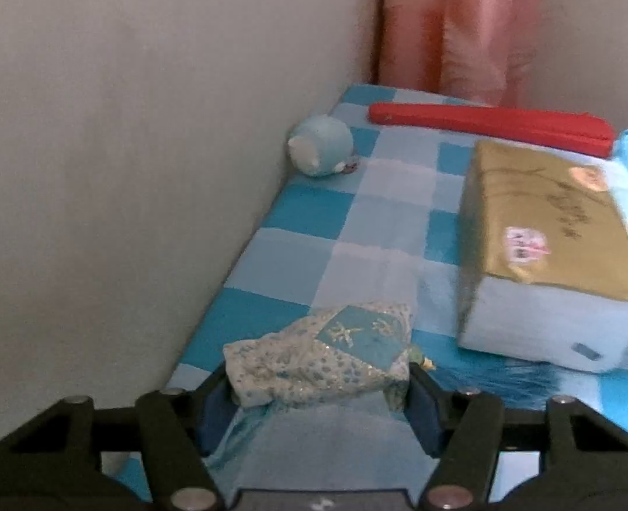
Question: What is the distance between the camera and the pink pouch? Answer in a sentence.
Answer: I can't spot any pink pouch.

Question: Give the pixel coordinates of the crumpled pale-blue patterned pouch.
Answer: [327, 355]

